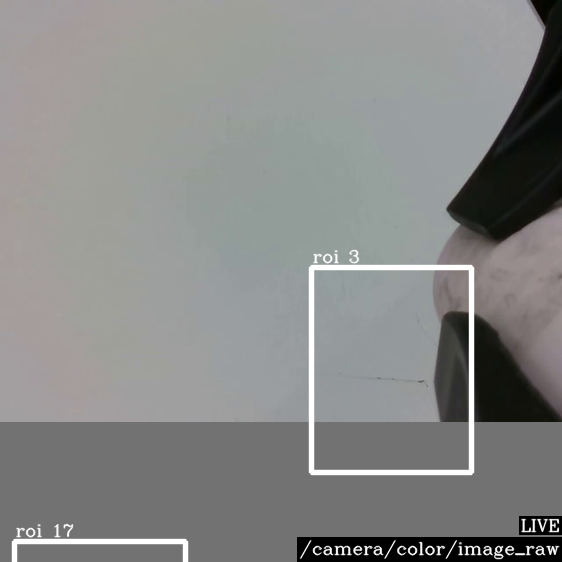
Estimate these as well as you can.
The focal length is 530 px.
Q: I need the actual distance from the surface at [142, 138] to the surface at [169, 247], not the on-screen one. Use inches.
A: approx 3.7 inches
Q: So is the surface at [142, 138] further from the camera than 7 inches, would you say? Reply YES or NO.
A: YES
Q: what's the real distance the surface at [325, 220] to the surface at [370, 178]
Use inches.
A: About 2.1 inches apart.
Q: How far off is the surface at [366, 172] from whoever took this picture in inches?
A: Depth: 17.8 inches.
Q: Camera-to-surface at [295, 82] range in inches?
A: The surface at [295, 82] sits about 18.2 inches away.
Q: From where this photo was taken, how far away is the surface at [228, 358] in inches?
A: Estimated at 16.4 inches.
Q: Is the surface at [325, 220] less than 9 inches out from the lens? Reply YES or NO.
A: NO
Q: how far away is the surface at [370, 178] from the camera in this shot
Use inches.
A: Roughly 17.8 inches from the viewpoint.
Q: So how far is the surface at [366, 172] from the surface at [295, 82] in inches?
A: Roughly 3.9 inches.
